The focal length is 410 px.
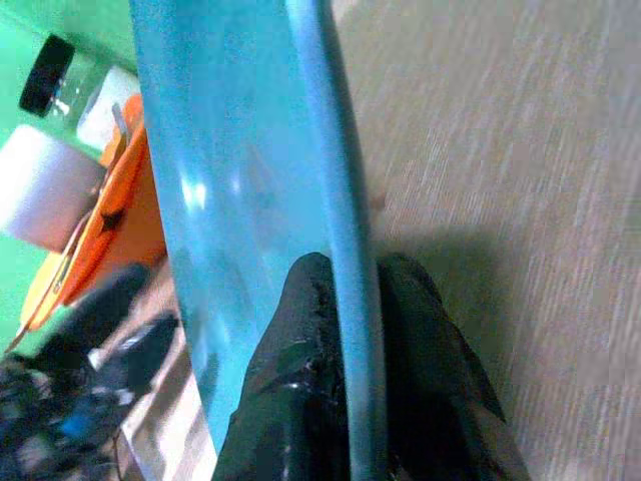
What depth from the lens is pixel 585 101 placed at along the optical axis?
0.124 metres

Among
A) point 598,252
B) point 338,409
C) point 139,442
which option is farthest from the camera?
point 139,442

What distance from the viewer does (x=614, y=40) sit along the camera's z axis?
0.125 meters

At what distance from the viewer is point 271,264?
14.8cm

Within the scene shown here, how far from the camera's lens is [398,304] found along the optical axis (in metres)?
0.071

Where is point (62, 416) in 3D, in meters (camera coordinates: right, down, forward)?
(-0.123, 0.086, 0.192)

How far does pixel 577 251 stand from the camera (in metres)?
0.108

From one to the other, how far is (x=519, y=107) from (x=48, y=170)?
31.9 cm

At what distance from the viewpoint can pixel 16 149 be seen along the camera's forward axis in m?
0.303

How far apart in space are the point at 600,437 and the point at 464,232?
2.61 inches

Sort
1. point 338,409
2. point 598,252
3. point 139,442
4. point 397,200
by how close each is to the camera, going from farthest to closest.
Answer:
point 139,442 > point 397,200 > point 598,252 > point 338,409

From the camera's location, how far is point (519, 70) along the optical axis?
14.7 cm

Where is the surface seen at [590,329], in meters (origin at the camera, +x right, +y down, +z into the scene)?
(0.066, 0.023, 0.099)

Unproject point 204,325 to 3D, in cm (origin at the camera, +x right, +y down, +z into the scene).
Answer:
(-5.9, 4.5, 20.4)

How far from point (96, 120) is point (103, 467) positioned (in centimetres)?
38.8

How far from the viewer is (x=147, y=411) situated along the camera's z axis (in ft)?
0.900

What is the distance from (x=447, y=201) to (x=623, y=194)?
0.173ft

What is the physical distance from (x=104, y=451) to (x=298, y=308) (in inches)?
7.83

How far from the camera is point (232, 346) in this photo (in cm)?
18.1

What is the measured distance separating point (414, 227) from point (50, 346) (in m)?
0.190

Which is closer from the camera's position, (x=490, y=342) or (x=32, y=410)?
(x=490, y=342)

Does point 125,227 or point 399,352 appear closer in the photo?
point 399,352

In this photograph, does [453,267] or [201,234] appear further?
[201,234]
